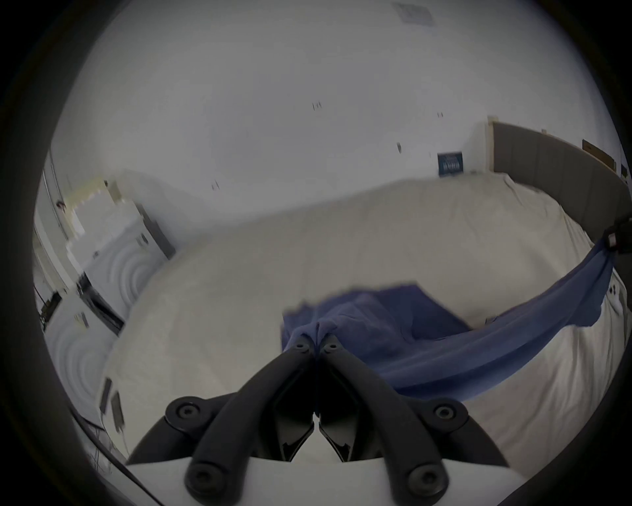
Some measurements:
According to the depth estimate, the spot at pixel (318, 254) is 53.1 centimetres from the camera.
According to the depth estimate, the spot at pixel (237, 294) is 48.7 centimetres from the camera.
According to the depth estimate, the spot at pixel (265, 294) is 45.7 centimetres from the camera.
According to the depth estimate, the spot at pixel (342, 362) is 7.3 centimetres from the camera.
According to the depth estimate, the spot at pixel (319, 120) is 70.7 centimetres from the camera.
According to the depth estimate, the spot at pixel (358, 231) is 56.8 centimetres from the camera.
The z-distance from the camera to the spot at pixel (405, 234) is 48.8 centimetres.
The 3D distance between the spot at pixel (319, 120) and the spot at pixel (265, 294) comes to 76.1 centimetres.
